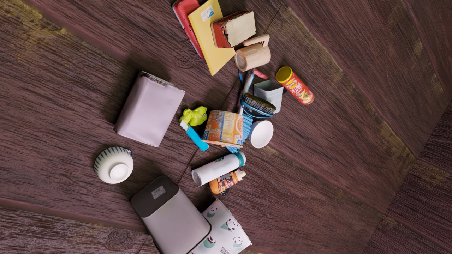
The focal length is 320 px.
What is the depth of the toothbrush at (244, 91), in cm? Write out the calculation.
Opposite edges: (251, 72), (238, 113)
Physical size parallel to the image plane ~ 16.3 cm
Apparent size = sqrt((251 - 238)**2 + (113 - 72)**2) = 43 px
Distance from the camera = focal length * physical size / apparent size = 320 * 16.3 / 43 = 121.3 cm
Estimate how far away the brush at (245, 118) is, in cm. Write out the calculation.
Opposite edges: (240, 73), (224, 147)
Physical size parallel to the image plane ~ 29.0 cm
Apparent size = sqrt((240 - 224)**2 + (147 - 73)**2) = 76 px
Distance from the camera = focal length * physical size / apparent size = 320 * 29.0 / 76 = 122.1 cm
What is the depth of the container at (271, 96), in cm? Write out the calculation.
Opposite edges: (274, 82), (274, 113)
Physical size parallel to the image plane ~ 12.3 cm
Apparent size = 113 - 82 = 31 px
Distance from the camera = focal length * physical size / apparent size = 320 * 12.3 / 31 = 127.0 cm
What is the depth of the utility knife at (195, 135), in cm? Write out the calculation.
Opposite edges: (180, 121), (207, 149)
Physical size parallel to the image plane ~ 13.7 cm
Apparent size = sqrt((207 - 180)**2 + (149 - 121)**2) = 39 px
Distance from the camera = focal length * physical size / apparent size = 320 * 13.7 / 39 = 112.4 cm
